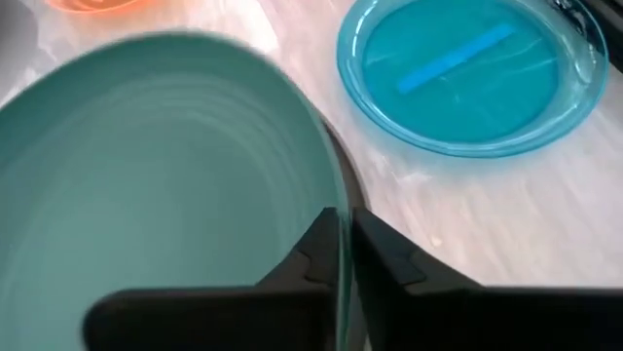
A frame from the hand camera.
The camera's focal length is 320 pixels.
Input: In terms of depth, which comes first from the camera: pixel (430, 276) or pixel (395, 16)?
Output: pixel (430, 276)
Input: What is the depth value of pixel (598, 76)? (Unit: cm) Number only.
Output: 19.4
Input: camera to pixel (508, 69) distance pls
(Unit: cm) Number only.
Output: 20.4
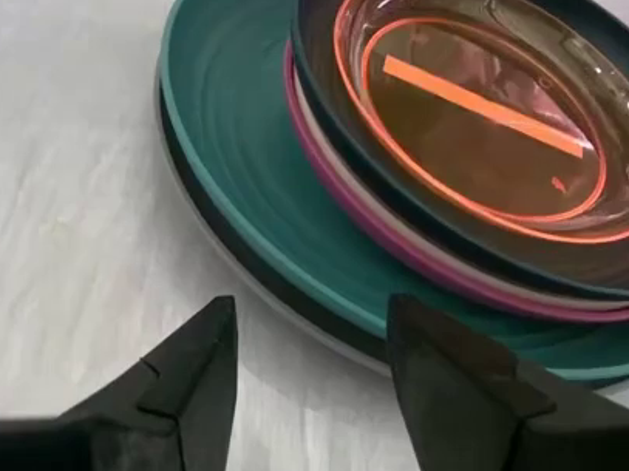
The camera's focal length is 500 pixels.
Input: In terms of depth, which comes first from the camera: pixel (331, 40) or pixel (594, 31)?
Output: pixel (331, 40)
Input: What is the depth value of pixel (183, 25)? (Unit: cm) Number only.
Output: 20.9
Input: camera to pixel (492, 408) distance pls
(Unit: cm) Number only.
Output: 6.7
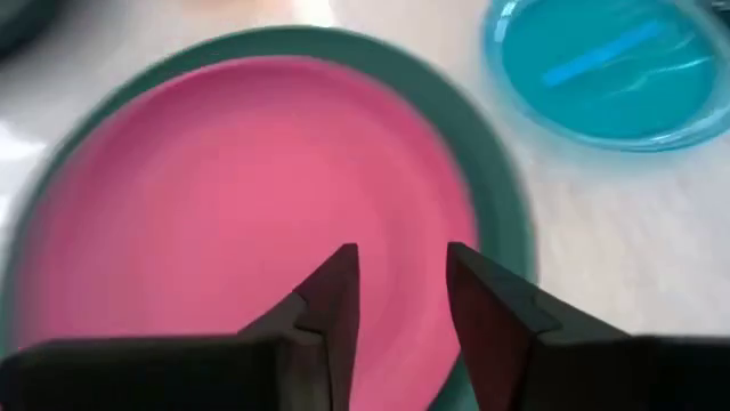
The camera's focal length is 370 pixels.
Input: In terms of depth, which comes first from the camera: pixel (593, 285) or pixel (503, 347)?
Output: pixel (503, 347)
Input: What is the depth value of pixel (617, 270)? (Unit: cm) Number only.
Output: 19.2
Input: camera to pixel (469, 83) distance pls
(Unit: cm) Number only.
Output: 24.2
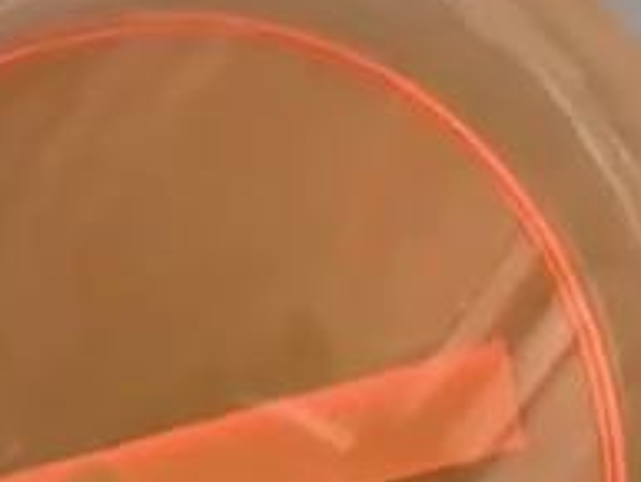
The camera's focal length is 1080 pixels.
Input: What is the depth value of pixel (380, 460)? (Unit: cm) Number only.
Output: 12.5
Input: camera to pixel (323, 78) distance pls
(Unit: cm) Number only.
Output: 14.2
